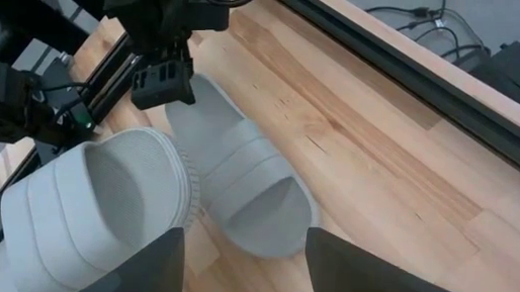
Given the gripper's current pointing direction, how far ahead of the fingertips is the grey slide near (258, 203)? 20.1 centimetres.
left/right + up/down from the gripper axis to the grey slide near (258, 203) Move 3.0 centimetres to the right and 7.9 centimetres down.
